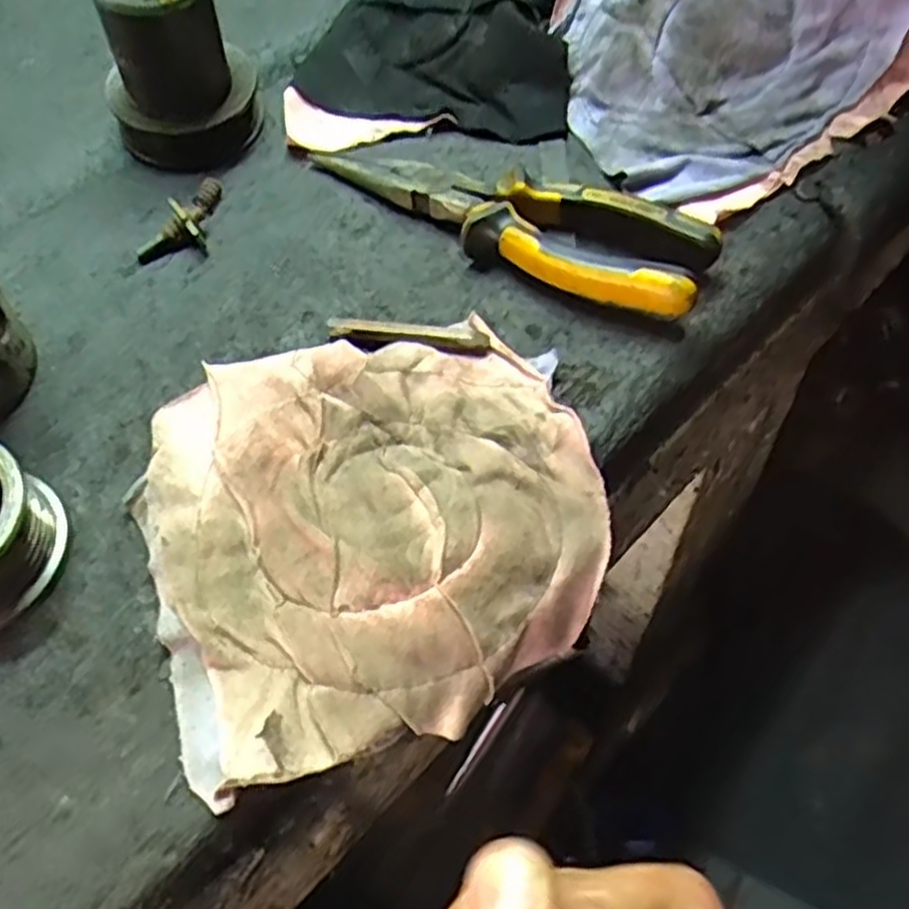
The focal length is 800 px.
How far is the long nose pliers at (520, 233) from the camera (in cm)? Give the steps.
Opposite edges: (311, 155), (697, 278)
Actual span across the view ≈ 17.5 cm
Apparent span = √((697 − 311)² + (278 − 155)²) = 405 px
Distance from the camera = focal length × actual span ÷ apparent span = 800 × 17.5 ÷ 405 = 34.6 cm
